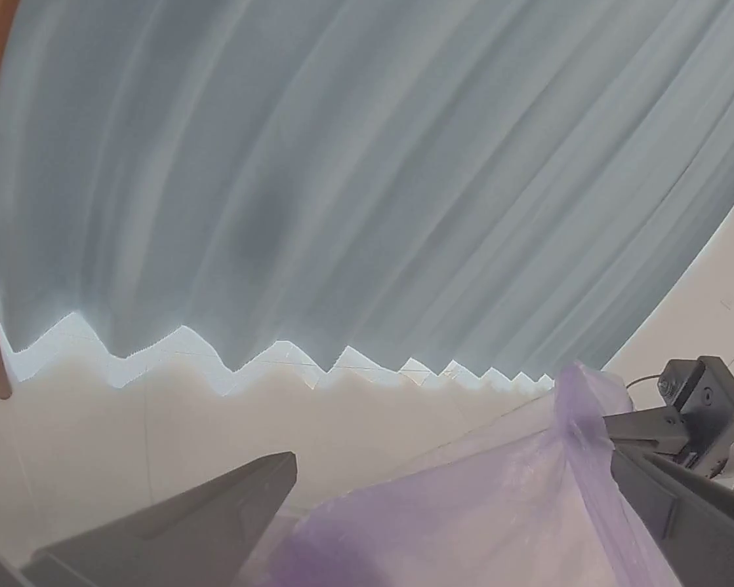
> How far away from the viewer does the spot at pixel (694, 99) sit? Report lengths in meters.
0.571 meters, roughly.
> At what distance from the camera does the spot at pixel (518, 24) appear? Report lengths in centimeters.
About 42.7 centimeters from the camera.
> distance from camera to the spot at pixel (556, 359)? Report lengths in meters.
Somewhere near 1.213 meters.
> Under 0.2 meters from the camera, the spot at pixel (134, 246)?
no
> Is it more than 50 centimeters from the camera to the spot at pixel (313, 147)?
no
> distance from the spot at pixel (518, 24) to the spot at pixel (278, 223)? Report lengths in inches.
Best guess: 19.8 inches.
